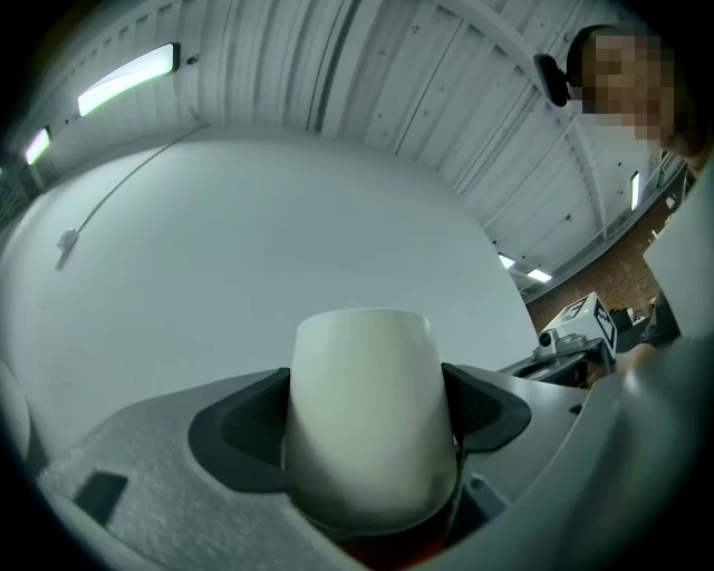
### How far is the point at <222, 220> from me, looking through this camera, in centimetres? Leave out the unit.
36.4

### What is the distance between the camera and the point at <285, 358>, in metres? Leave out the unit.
0.263

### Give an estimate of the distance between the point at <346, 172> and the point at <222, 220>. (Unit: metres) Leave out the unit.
0.559

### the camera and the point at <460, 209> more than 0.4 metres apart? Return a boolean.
true

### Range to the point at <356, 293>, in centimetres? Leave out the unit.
37.5

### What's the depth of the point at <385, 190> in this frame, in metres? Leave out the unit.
0.692

